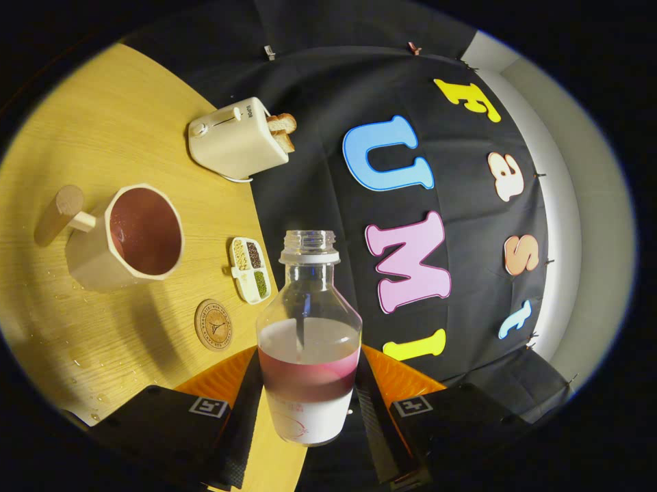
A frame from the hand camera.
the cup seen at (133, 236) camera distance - 0.128m
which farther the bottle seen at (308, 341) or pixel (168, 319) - pixel (168, 319)
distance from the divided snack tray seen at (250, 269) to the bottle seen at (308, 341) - 0.334m
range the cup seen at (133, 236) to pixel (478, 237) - 0.944m
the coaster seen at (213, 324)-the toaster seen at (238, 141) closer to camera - the coaster
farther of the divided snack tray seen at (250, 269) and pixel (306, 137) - pixel (306, 137)
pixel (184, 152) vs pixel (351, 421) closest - pixel (184, 152)
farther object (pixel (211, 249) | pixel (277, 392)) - pixel (211, 249)
